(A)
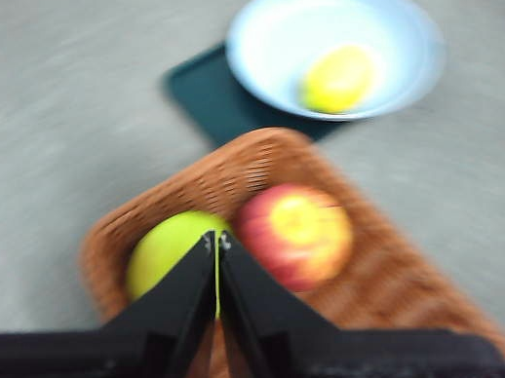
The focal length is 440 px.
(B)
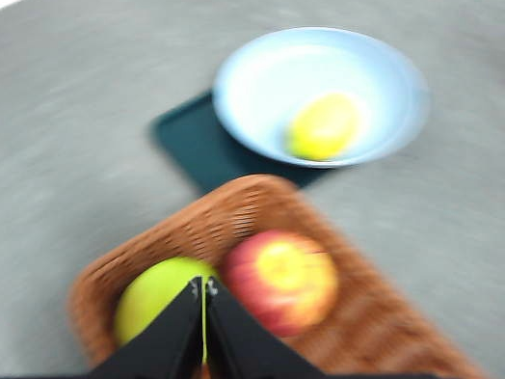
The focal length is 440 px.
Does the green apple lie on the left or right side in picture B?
Left.
